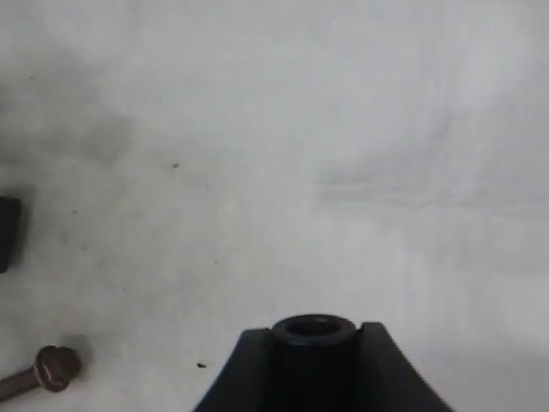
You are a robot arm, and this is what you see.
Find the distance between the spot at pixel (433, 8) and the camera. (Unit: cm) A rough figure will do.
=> 23 centimetres.
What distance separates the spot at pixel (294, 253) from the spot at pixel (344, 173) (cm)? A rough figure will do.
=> 4 centimetres.
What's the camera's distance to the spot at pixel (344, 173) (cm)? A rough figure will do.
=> 23 centimetres.
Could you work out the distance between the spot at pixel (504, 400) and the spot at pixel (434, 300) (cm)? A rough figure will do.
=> 5 centimetres.
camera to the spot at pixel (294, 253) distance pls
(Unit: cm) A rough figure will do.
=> 23 centimetres.
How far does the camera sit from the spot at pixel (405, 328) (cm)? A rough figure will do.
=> 22 centimetres.
